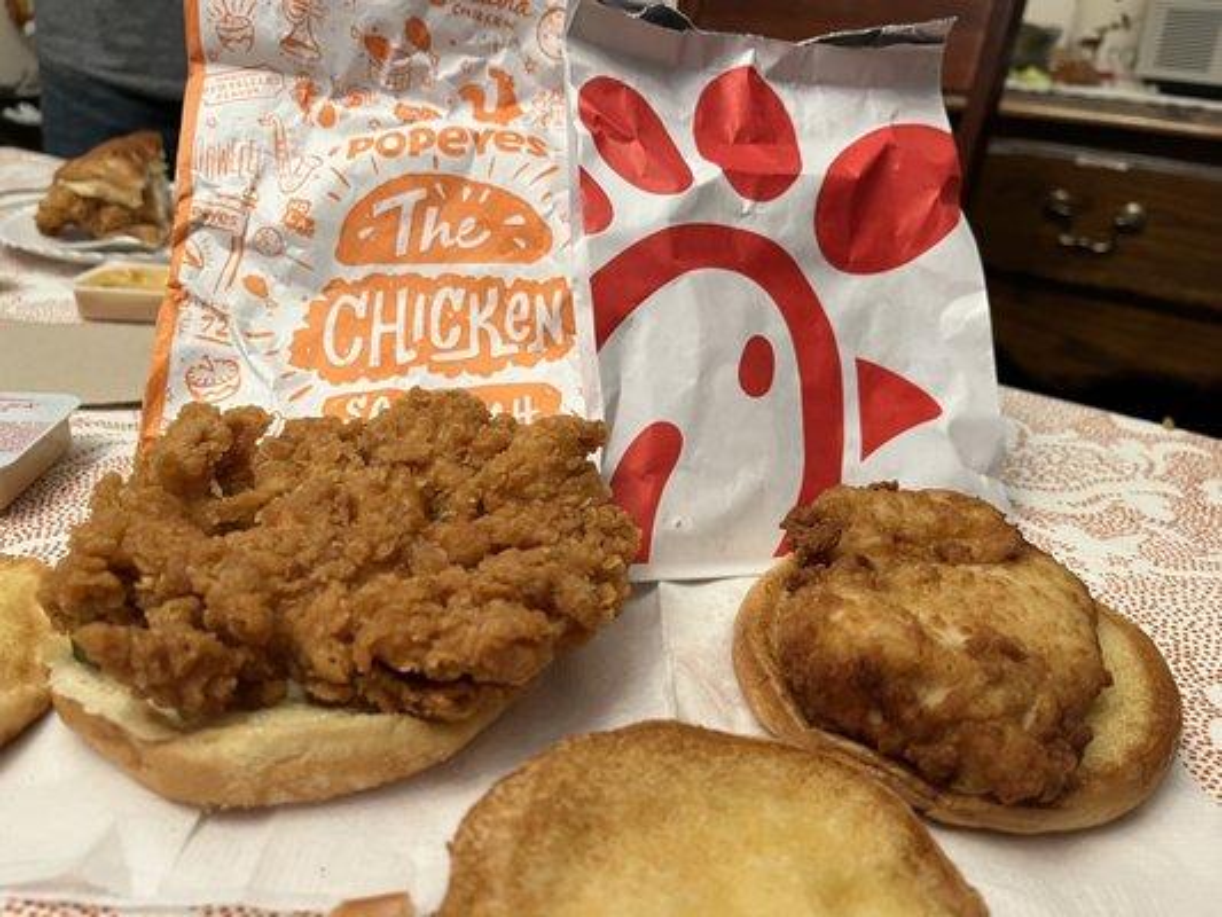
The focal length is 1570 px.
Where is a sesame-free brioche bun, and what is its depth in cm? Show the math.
Position in the image: (695, 837)
Opposite edges: (461, 828), (952, 865)
Size in the image = √((952 - 461)² + (865 - 828)²) = 492 px
Physical size ≈ 10.1 cm
Distance from the camera = focal length × physical size / size in the image = 1570 × 10.1 / 492 = 32.2 cm
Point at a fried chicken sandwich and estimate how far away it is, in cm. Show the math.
Position in the image: (326, 592)
Opposite edges: (51, 675), (620, 510)
Size in the image = √((620 - 51)² + (675 - 510)²) = 592 px
Physical size ≈ 13.1 cm
Distance from the camera = focal length × physical size / size in the image = 1570 × 13.1 / 592 = 34.7 cm
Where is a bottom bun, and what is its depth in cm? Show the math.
Position in the image: (248, 743)
Opposite edges: (56, 711), (455, 753)
Size in the image = √((455 - 56)² + (753 - 711)²) = 401 px
Physical size ≈ 8.6 cm
Distance from the camera = focal length × physical size / size in the image = 1570 × 8.6 / 401 = 33.7 cm
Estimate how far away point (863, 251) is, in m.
0.467
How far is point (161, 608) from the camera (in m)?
0.337
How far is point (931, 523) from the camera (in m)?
0.401
